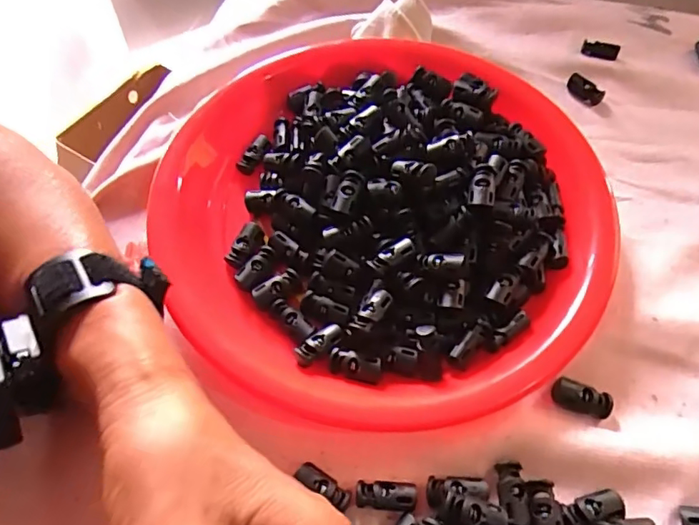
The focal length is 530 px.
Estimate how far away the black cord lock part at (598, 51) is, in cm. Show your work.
Edge pixels: (581, 46), (618, 54)
Real size ≈ 3.0 cm
Size in pixels = √((618 − 581)² + (54 − 46)²) = 38 px
Distance from the camera = focal length × real size / size in pixels = 530 × 3.0 / 38 = 41.8 cm
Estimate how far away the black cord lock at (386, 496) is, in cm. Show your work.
Edge pixels: (355, 493), (417, 498)
Real size ≈ 2.8 cm
Size in pixels = √((417 − 355)² + (498 − 493)²) = 62 px
Distance from the camera = focal length × real size / size in pixels = 530 × 2.8 / 62 = 23.9 cm
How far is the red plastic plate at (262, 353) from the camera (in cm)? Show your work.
Edge pixels: (146, 235), (619, 235)
Real size ≈ 27.8 cm
Size in pixels = 619 − 146 = 473 px
Distance from the camera = focal length × real size / size in pixels = 530 × 27.8 / 473 = 31.2 cm
